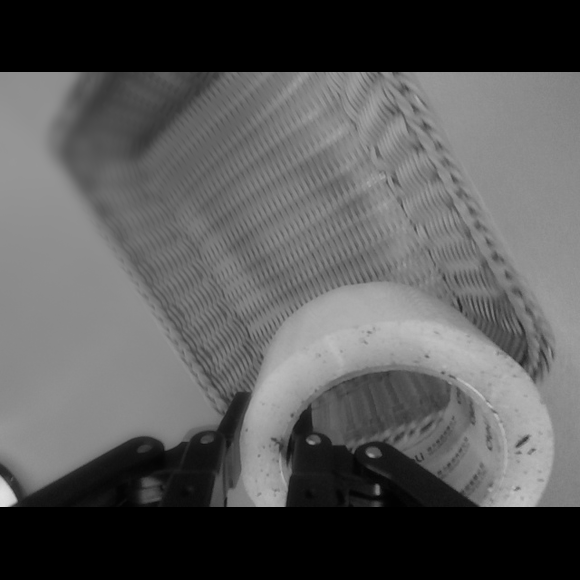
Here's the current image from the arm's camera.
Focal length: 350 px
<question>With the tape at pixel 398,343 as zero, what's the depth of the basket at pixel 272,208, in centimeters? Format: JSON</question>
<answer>{"answer_cm": 18.1}</answer>
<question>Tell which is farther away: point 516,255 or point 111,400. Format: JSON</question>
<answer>{"answer": "point 111,400"}</answer>
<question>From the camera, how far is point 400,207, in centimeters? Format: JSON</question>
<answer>{"answer_cm": 26.7}</answer>
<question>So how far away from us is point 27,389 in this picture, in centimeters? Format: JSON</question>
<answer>{"answer_cm": 44.1}</answer>
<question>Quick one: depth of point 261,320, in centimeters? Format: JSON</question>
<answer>{"answer_cm": 32.4}</answer>
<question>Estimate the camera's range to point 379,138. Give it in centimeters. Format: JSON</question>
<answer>{"answer_cm": 24.3}</answer>
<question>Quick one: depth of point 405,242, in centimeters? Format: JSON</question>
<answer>{"answer_cm": 27.4}</answer>
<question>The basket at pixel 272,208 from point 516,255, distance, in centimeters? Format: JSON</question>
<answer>{"answer_cm": 19.3}</answer>
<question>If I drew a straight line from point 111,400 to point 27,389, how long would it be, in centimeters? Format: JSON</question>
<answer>{"answer_cm": 12.8}</answer>
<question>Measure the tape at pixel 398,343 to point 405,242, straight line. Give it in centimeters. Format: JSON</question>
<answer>{"answer_cm": 18.0}</answer>
